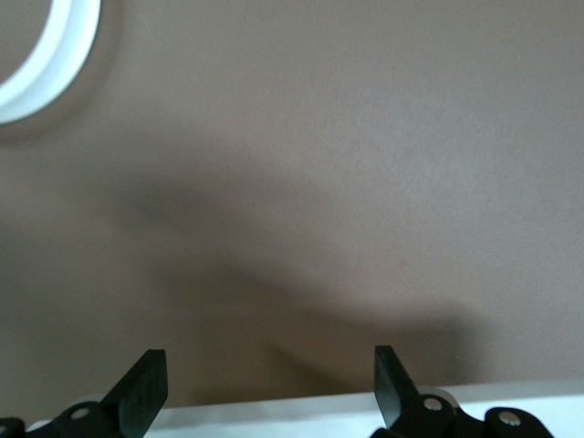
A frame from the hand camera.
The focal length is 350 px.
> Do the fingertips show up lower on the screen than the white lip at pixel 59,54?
Yes.
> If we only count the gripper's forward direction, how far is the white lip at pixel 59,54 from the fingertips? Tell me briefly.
Around 2.7 cm forward.
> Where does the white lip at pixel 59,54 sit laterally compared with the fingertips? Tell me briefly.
10.9 cm left, more or less.
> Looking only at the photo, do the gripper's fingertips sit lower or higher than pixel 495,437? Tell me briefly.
In the photo, the gripper's fingertips appear higher than pixel 495,437.
